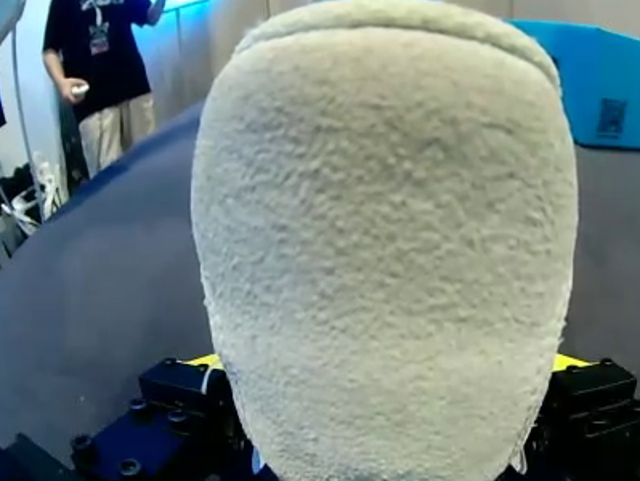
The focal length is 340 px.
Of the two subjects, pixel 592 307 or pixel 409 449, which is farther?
pixel 592 307

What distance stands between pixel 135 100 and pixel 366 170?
1.46 metres

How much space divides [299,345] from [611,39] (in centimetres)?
39.8

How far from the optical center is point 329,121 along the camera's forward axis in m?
0.04

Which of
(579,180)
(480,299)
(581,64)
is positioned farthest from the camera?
(581,64)

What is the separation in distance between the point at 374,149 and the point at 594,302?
0.16 meters

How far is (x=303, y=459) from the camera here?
0.197 feet

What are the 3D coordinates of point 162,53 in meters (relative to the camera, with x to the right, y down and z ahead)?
(-1.041, -1.109, 1.710)

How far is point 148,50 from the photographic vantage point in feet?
5.52

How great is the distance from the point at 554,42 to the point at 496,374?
0.45 m

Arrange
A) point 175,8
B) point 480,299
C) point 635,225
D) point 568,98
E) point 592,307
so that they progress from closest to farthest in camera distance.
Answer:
1. point 480,299
2. point 592,307
3. point 635,225
4. point 568,98
5. point 175,8

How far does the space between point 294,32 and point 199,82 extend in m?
2.16

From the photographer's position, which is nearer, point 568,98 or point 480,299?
point 480,299

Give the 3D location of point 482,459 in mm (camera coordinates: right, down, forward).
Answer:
(30, 46, 53)

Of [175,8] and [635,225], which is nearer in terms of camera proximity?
[635,225]

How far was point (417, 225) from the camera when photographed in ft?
0.15

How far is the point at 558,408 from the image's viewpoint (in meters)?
0.06

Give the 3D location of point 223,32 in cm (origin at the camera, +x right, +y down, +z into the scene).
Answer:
(-62.7, -118.4, 166.4)

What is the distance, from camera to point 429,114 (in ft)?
0.14

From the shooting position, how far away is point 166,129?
1.804 feet

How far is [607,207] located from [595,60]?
18.0 cm

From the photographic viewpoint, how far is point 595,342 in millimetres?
111

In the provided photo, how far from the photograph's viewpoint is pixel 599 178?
0.22 metres
